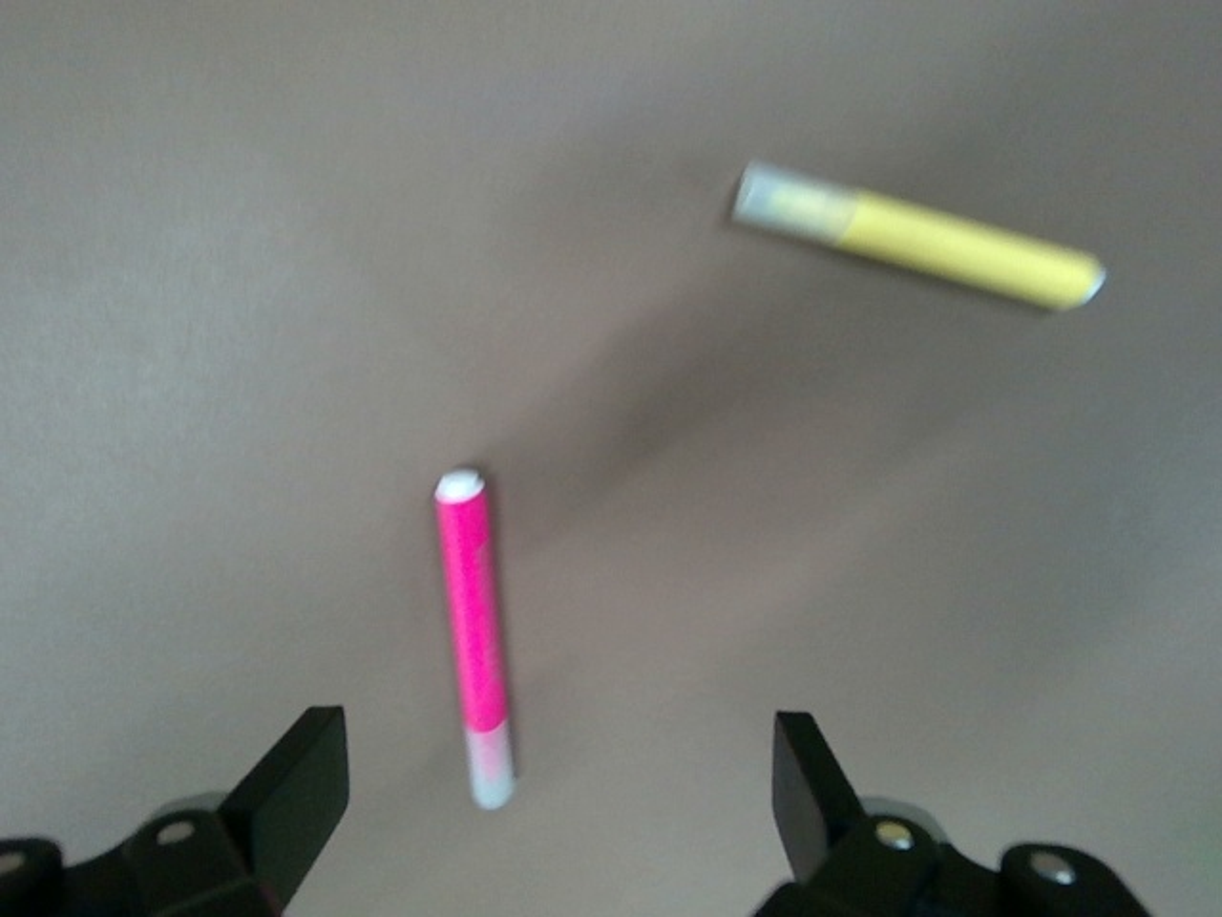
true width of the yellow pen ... 2.1 centimeters.
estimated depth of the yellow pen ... 23.6 centimeters.
